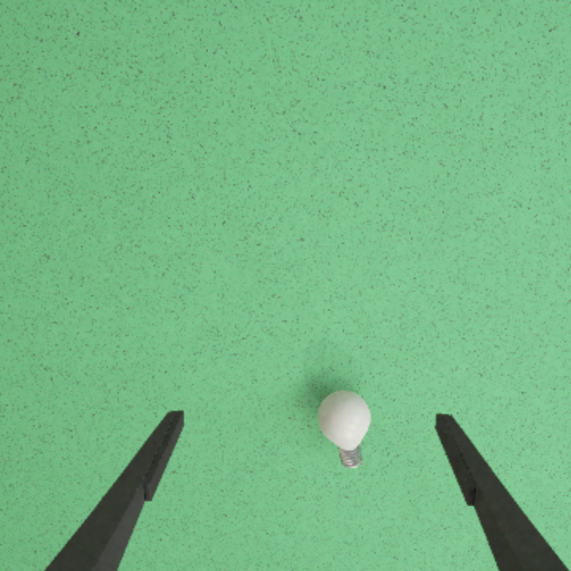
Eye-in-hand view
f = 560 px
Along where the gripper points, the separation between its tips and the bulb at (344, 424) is two hundred sixteen millimetres.
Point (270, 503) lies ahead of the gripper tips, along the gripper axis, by two hundred sixty-two millimetres.
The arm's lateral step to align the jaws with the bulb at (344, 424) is twenty-five millimetres right.
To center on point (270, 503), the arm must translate left.
